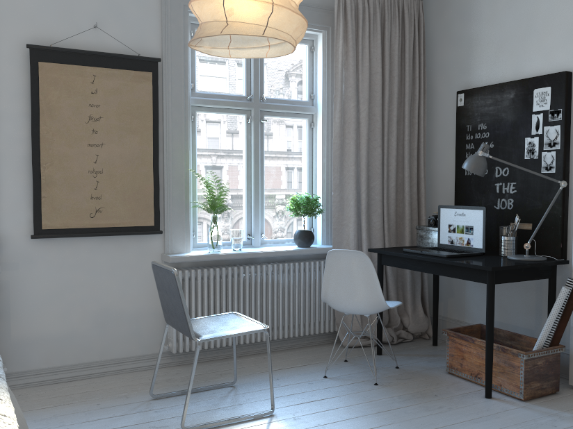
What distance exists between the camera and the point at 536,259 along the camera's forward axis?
3.61 m

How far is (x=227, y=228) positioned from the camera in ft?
14.6

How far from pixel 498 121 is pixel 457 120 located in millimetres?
399

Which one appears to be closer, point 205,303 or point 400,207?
point 205,303

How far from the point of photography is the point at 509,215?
163 inches

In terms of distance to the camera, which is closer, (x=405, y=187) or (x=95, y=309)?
(x=95, y=309)

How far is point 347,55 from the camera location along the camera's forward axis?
447cm

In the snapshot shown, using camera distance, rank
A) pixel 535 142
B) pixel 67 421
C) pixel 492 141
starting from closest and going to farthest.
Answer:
1. pixel 67 421
2. pixel 535 142
3. pixel 492 141

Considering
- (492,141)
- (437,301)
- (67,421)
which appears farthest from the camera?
(437,301)

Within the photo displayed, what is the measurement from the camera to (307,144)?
15.5 ft

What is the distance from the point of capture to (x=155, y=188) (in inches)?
159

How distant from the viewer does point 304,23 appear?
172 centimetres

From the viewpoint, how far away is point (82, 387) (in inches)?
146

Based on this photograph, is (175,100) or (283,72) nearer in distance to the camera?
(175,100)

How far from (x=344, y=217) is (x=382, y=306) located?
0.99m

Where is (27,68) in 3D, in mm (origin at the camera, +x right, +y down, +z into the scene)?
(-1519, -859, 3690)

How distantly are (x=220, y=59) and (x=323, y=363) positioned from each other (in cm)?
223

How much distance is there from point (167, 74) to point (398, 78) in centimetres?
173

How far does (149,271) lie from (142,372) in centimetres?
65

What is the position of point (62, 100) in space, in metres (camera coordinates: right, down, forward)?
(-1.34, -0.68, 3.74)

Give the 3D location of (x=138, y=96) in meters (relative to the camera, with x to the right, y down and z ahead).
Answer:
(-0.94, -0.75, 3.96)

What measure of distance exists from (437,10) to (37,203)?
3.26 meters

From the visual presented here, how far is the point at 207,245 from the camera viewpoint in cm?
419
